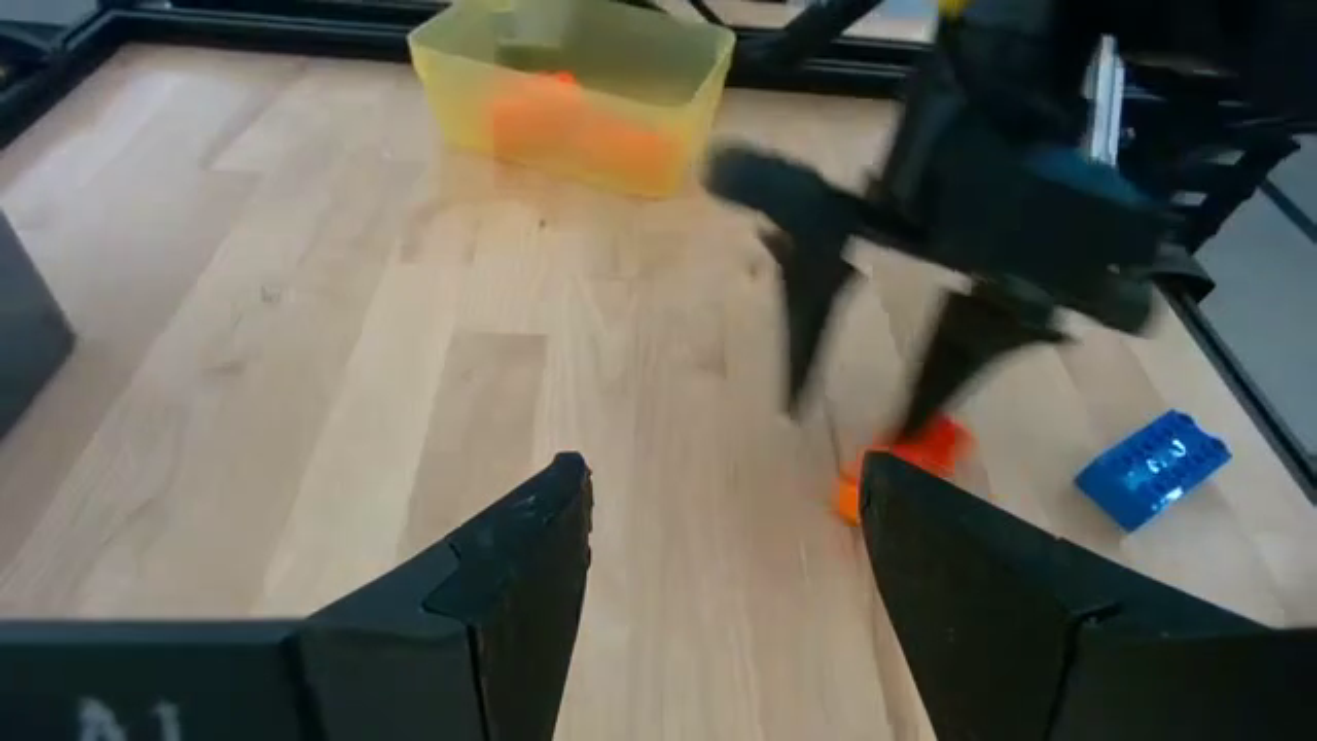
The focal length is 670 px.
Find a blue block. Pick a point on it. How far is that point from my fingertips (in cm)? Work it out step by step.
Where the fingertips would meet: at (726, 494), depth ≈ 11.0 cm
Blue block: at (1167, 455), depth ≈ 30.0 cm
Forward = object depth − fingertip depth = 30.0 − 11.0 = 19.0 cm
Right of the fingertips ≈ 21.9 cm
Down from the fingertips ≈ 1.6 cm
Distance = √(forward² + right² + down²) = √(19.0² + 21.9² + 1.6²) = 29.0 cm
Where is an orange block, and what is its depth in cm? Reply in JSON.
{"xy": [939, 445], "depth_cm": 30.4}
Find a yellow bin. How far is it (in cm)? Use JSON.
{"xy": [591, 106], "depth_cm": 38.9}
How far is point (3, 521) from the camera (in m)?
0.26
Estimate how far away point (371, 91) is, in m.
0.48
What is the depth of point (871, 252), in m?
0.41
